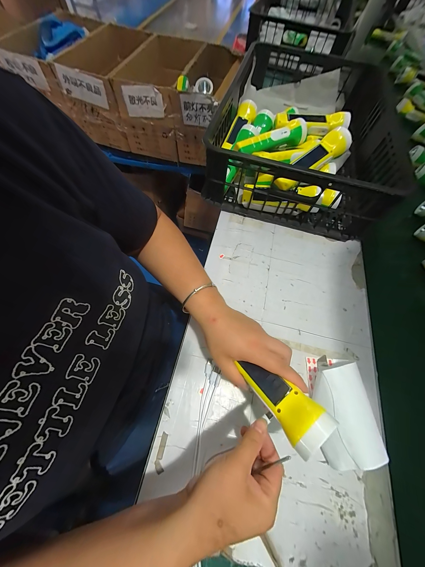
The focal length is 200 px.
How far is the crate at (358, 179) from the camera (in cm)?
46.0
